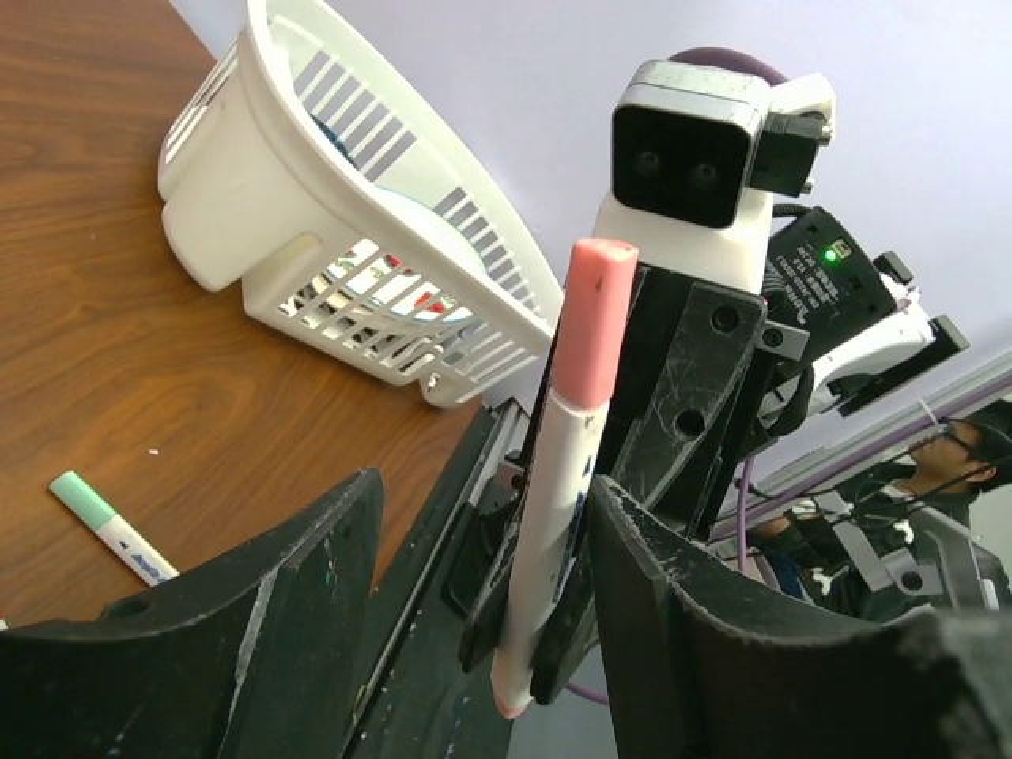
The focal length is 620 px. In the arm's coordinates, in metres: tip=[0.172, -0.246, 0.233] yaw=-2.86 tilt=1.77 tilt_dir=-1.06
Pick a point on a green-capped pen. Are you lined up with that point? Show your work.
Green-capped pen: pixel (111, 530)
Spot straight below the gripper: below the image
Error right in the image ≈ -0.034 m
Error up in the image ≈ 0.102 m
Image right, in the arm's axes = (cos(yaw), sin(yaw)) = (cos(-2.86), sin(-2.86)) = (-0.961, -0.278)
Image up, in the arm's axes = (-sin(yaw), cos(yaw)) = (0.278, -0.961)
Move = error right * image right + error up * image up = -0.034 * (-0.961, -0.278) + 0.102 * (0.278, -0.961) = (0.061, -0.089) m
Goal = tip + move = (0.172, -0.246) + (0.061, -0.089) = (0.233, -0.335) m
Distance to move = sqrt(0.061^2 + (-0.089)^2) = 0.108 m
Lined up (within 0.02 m)? 0.108 >= 0.02, so no
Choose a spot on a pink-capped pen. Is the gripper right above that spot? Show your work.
Pink-capped pen: pixel (557, 459)
Spot straight below the gripper: below the image
Error right in the image ≈ -0.003 m
Error up in the image ≈ -0.014 m (measured parallel to the ground, though from here the point appears above the landing spot)
Image right, in the arm's axes = (cos(yaw), sin(yaw)) = (cos(-2.86), sin(-2.86)) = (-0.961, -0.278)
Image up, in the arm's axes = (-sin(yaw), cos(yaw)) = (0.278, -0.961)
Move = error right * image right + error up * image up = -0.003 * (-0.961, -0.278) + (-0.014) * (0.278, -0.961) = (-0.001, 0.014) m
Goal = tip + move = (0.172, -0.246) + (-0.001, 0.014) = (0.171, -0.232) m
Distance to move = sqrt((-0.001)^2 + 0.014^2) = 0.014 m
Lined up (within 0.02 m)? 0.014 < 0.02, so yes
